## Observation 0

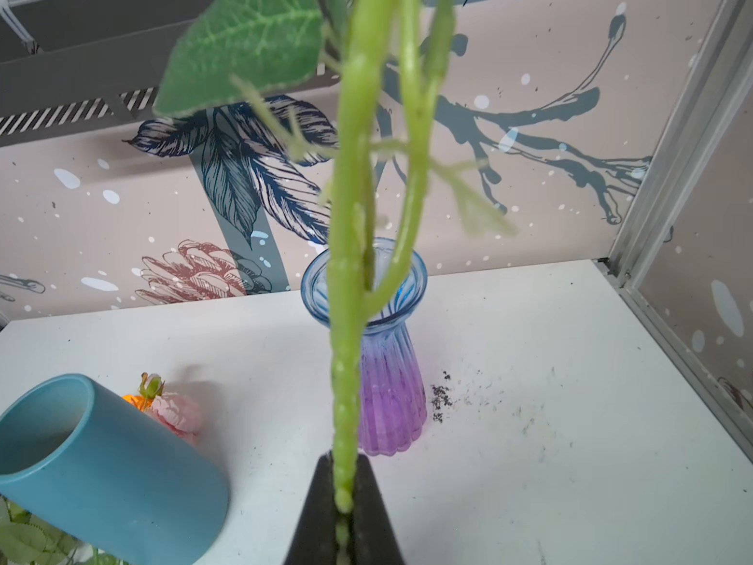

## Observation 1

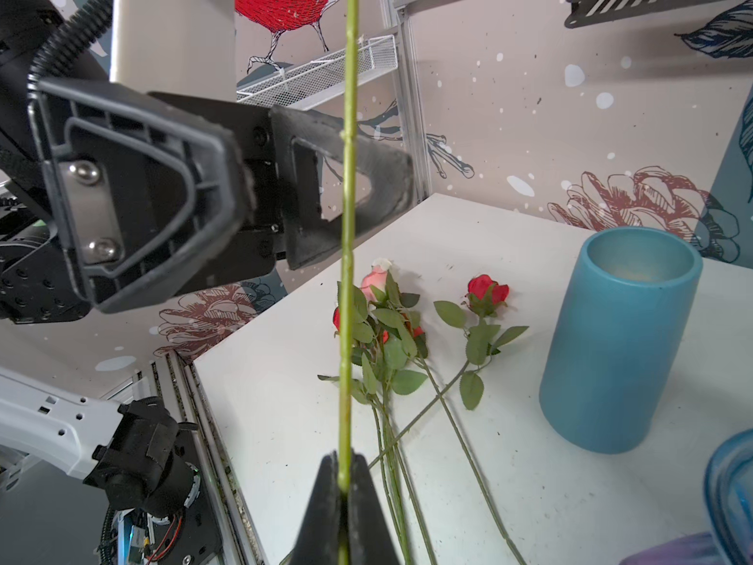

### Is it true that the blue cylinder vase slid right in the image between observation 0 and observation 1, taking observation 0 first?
yes

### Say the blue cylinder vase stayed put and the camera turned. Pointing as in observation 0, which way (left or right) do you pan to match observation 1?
left

